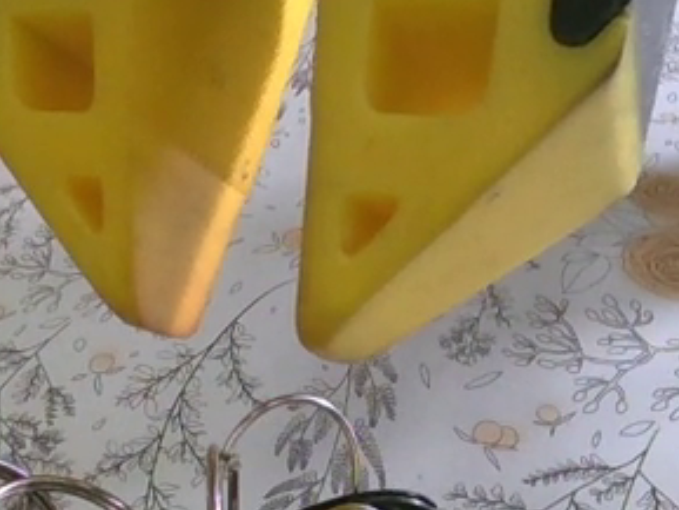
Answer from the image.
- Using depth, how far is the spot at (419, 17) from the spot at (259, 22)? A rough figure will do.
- 0.04 metres
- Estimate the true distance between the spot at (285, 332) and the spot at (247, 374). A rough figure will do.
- 0.02 metres
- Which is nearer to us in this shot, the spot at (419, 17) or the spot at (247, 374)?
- the spot at (419, 17)
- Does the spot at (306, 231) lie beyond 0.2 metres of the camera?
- no
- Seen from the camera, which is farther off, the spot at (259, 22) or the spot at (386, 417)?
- the spot at (386, 417)
